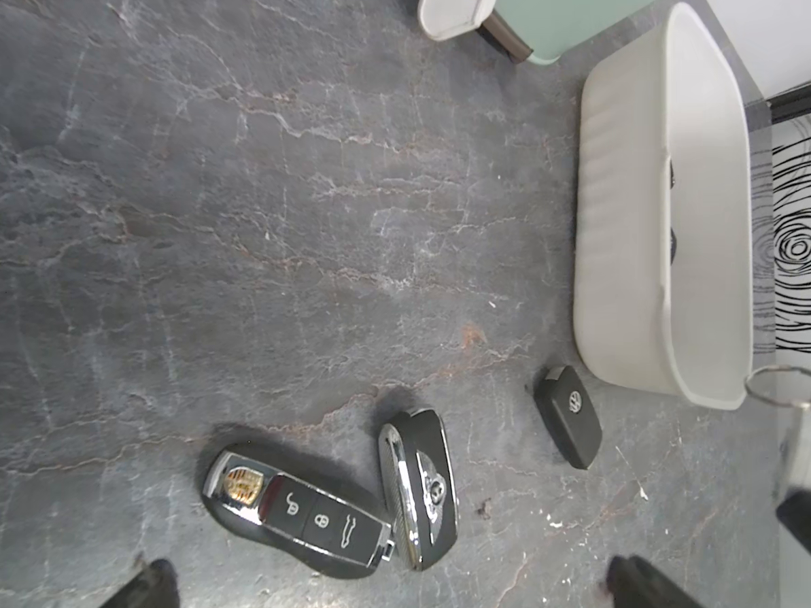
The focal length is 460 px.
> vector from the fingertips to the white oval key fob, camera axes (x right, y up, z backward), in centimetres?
[15.7, 0.4, -7.8]
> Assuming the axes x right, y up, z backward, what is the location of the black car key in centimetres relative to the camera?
[10.7, -6.0, -27.7]
